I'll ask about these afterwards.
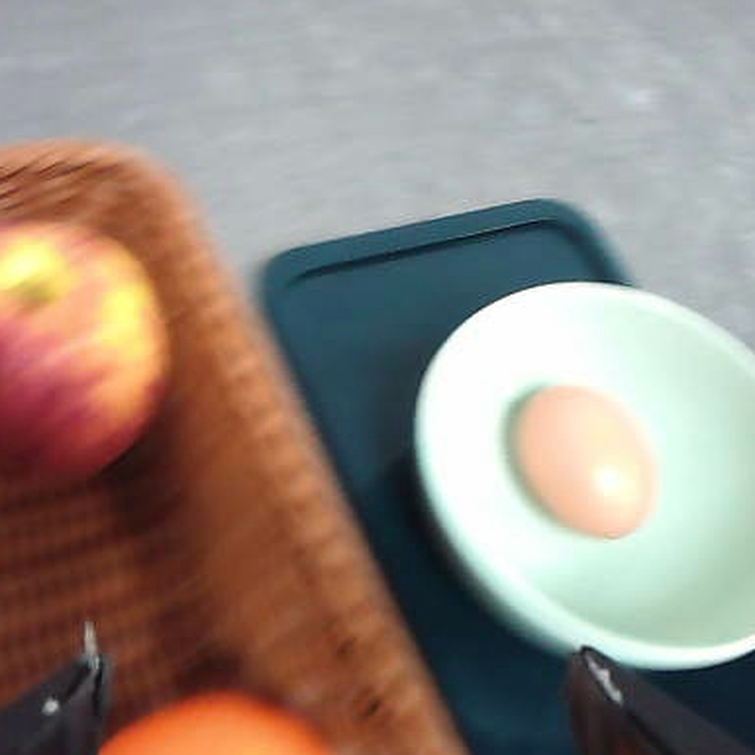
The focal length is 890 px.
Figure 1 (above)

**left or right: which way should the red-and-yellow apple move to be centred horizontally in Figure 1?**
right

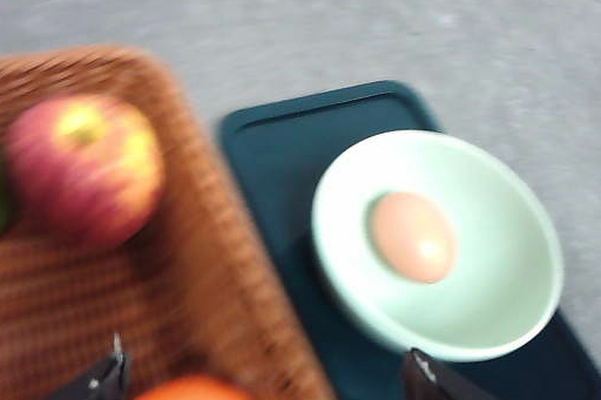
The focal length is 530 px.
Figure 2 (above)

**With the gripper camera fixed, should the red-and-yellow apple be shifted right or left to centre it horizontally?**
right

